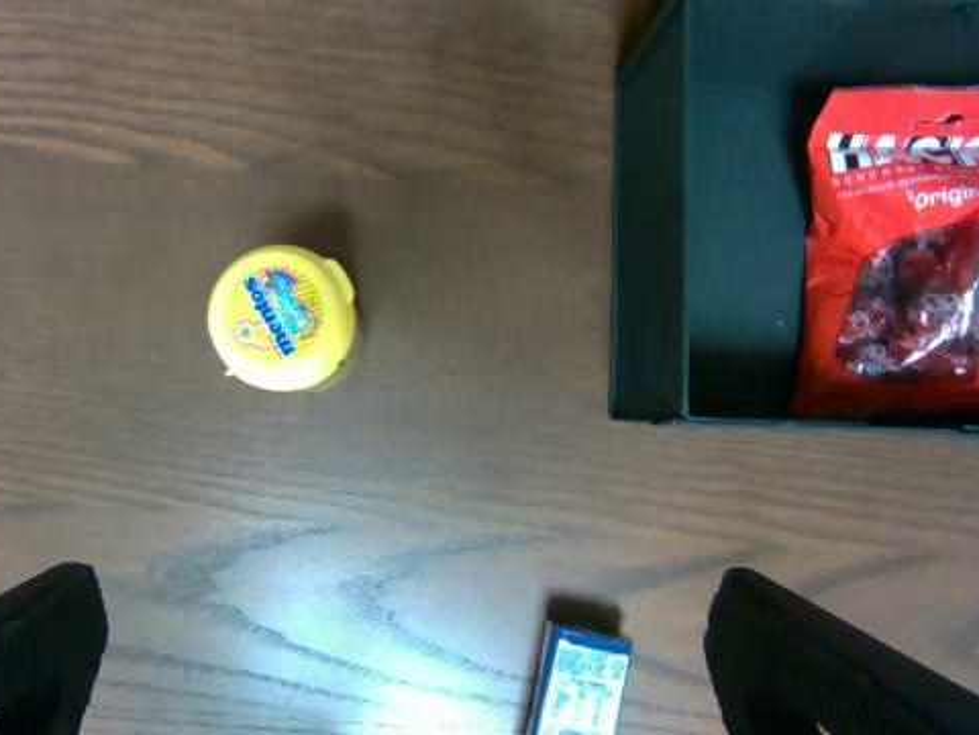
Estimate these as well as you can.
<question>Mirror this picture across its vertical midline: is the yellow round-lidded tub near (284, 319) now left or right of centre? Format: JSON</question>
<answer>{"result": "right"}</answer>
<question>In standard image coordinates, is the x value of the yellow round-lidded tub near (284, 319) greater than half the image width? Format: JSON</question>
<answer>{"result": "no"}</answer>
